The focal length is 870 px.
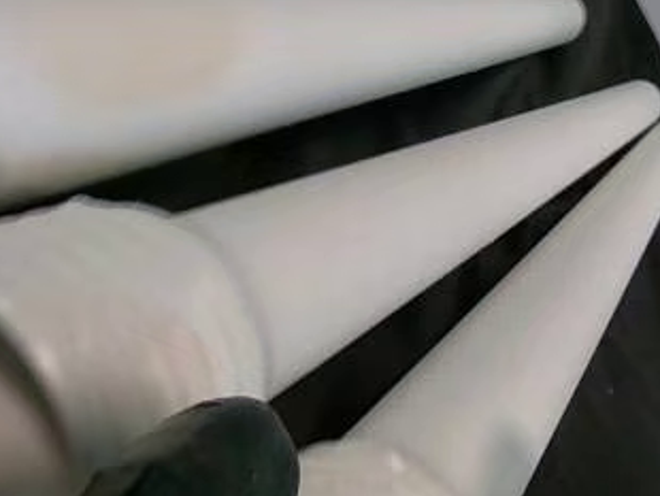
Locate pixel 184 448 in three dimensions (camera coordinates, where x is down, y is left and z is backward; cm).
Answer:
(1.9, 1.3, -8.1)

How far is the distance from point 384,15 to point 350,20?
18 millimetres

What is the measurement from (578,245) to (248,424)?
16.3cm

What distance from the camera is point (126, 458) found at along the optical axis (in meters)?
0.081

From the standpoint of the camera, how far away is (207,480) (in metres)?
0.079

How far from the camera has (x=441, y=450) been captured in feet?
0.471

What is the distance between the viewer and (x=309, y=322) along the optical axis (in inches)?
5.65

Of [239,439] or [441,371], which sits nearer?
[239,439]

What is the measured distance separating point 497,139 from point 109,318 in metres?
0.148

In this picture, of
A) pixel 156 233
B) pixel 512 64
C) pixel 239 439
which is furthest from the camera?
pixel 512 64

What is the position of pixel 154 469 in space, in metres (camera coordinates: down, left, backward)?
(0.019, 0.015, -0.077)

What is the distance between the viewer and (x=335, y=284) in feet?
0.500

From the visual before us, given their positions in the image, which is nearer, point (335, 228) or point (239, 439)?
point (239, 439)

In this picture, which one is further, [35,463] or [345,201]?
[345,201]

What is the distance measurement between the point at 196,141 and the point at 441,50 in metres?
0.108

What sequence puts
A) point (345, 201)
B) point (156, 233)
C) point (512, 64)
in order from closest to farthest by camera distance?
1. point (156, 233)
2. point (345, 201)
3. point (512, 64)

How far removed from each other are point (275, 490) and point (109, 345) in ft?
0.090

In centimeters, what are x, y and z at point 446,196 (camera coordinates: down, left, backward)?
(-1.1, -2.6, -19.2)

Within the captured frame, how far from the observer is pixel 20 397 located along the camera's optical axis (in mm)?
102

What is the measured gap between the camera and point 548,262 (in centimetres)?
22.3

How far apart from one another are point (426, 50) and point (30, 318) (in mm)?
163

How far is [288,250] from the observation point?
0.479ft

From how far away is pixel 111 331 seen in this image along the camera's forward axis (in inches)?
4.14
